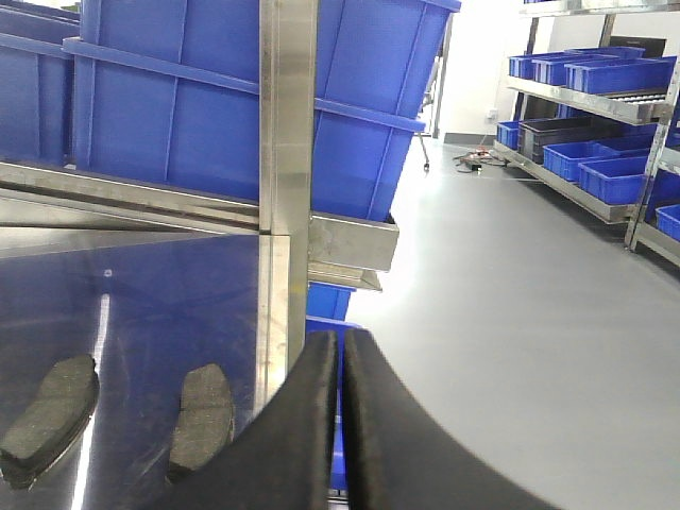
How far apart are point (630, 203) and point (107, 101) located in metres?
2.889

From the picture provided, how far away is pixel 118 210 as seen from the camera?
66.9cm

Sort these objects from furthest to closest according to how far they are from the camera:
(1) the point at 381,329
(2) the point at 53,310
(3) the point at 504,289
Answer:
(3) the point at 504,289, (1) the point at 381,329, (2) the point at 53,310

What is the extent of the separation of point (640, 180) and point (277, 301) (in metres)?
2.885

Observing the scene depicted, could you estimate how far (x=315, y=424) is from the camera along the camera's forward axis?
7.9 cm

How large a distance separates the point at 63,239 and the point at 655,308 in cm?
240.0

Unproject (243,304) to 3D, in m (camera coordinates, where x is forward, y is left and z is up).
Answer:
(0.497, 0.090, -0.062)

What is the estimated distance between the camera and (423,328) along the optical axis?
6.691 ft

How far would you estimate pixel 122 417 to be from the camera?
1.141 ft

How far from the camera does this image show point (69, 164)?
0.744 metres

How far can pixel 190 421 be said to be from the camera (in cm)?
32.9

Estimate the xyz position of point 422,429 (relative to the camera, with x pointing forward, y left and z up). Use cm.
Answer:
(7.7, -1.2, -2.8)

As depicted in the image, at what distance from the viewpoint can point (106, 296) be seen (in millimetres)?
488

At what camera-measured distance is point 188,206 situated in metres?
0.697

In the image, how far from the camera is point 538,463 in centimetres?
143.6

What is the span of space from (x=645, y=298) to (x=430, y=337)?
3.658 ft

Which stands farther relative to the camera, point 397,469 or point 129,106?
point 129,106

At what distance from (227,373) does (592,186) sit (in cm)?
301.2

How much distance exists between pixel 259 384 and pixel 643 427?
1605 millimetres

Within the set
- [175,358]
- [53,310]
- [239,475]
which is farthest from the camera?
[53,310]

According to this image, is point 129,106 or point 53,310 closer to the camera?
point 53,310

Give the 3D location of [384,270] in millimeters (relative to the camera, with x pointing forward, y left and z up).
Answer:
(764, -66, -46)

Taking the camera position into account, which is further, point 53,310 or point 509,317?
point 509,317
